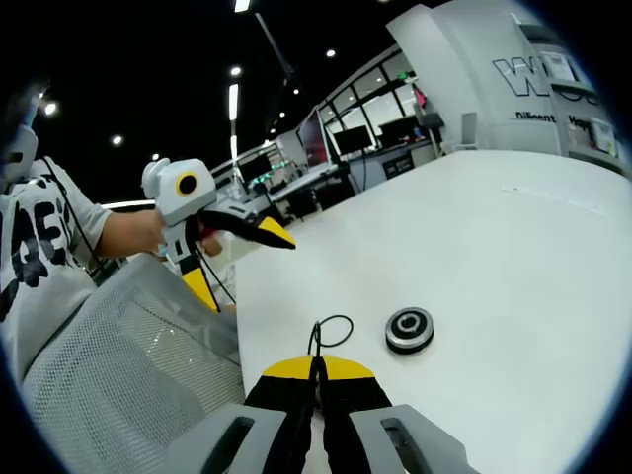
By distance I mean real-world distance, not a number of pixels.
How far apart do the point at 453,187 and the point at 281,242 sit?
1.483 ft

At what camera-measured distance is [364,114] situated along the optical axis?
10.549 feet

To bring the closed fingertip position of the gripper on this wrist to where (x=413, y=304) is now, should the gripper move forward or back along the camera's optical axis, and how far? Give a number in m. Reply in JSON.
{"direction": "forward", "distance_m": 0.069}

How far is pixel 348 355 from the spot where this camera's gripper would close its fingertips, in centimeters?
6.3

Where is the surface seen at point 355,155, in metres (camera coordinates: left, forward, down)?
(-0.455, 2.357, -1.193)

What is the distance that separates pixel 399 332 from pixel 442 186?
461mm

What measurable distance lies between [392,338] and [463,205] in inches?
12.64

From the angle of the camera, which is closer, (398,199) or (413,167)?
(398,199)

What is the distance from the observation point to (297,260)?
0.40m

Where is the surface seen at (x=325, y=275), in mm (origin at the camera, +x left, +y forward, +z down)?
(-11, 315, 34)

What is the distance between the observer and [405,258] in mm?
269

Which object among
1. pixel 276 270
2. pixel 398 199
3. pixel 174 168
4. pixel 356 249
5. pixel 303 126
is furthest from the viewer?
pixel 303 126

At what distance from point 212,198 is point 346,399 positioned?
0.25m

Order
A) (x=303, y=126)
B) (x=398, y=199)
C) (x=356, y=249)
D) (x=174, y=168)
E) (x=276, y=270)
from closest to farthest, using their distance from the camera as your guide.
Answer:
(x=174, y=168) < (x=356, y=249) < (x=276, y=270) < (x=398, y=199) < (x=303, y=126)

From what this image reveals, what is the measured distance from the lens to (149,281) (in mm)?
223

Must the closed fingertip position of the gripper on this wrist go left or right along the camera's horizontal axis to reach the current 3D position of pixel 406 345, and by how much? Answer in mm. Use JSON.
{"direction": "right", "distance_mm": 64}

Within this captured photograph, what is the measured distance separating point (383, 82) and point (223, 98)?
2540mm

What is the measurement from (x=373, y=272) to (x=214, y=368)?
0.24 metres

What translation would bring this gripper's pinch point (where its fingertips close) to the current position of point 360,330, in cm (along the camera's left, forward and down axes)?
(-3.8, 6.9, 1.5)

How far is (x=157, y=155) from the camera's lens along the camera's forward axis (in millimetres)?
2533

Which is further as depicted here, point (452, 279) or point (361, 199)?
point (361, 199)

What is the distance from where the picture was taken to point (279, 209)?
10.513 feet

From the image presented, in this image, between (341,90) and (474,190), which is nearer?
(474,190)

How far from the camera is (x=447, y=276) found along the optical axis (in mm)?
203

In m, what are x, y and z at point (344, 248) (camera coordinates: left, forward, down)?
(-0.046, 0.369, -0.007)

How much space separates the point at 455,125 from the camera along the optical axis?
155.1cm

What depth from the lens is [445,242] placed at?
0.842 feet
